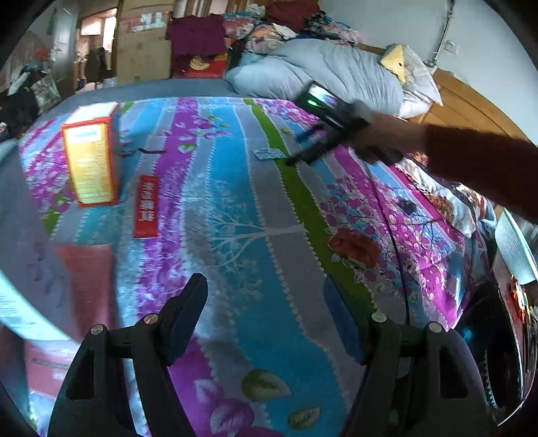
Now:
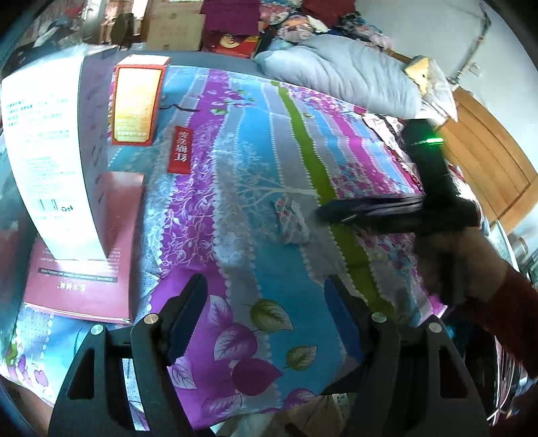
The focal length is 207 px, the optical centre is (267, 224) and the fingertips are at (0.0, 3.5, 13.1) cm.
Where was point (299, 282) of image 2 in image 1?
[292, 344]
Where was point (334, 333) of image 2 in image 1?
[336, 389]
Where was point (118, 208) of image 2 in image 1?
[88, 290]
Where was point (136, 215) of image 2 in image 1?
[108, 295]
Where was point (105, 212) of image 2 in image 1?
[75, 300]
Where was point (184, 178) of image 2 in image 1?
[152, 241]
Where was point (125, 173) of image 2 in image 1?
[90, 246]
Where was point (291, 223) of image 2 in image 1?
[277, 274]
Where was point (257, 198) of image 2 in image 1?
[235, 252]
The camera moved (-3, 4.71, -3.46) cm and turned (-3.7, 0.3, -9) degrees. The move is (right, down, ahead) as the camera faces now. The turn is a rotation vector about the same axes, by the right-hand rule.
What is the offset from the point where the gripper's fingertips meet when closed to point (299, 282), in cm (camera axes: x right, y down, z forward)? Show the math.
In image 1: (292, 344)
Lens distortion: too large to triangulate
Estimated depth: about 22.8 cm
Right of the camera: about 3.6 cm
Down from the camera: about 6.6 cm
From the fingertips = (right, down, depth) - fingertips = (3.6, 6.6, 22.8) - (0.0, 3.5, 13.1) = (3.6, 3.1, 9.7) cm
If I closed now, would that point be between the fingertips? no
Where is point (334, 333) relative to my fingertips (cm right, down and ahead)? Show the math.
In image 1: (336, 389)
Lens distortion: too large to triangulate
Estimated depth: about 20.1 cm
Right of the camera: about 7.5 cm
Down from the camera: about 12.3 cm
From the fingertips = (right, down, depth) - fingertips = (7.5, 12.3, 20.1) - (0.0, 3.5, 13.1) = (7.5, 8.8, 7.0) cm
If I closed now, would that point be between the fingertips? no
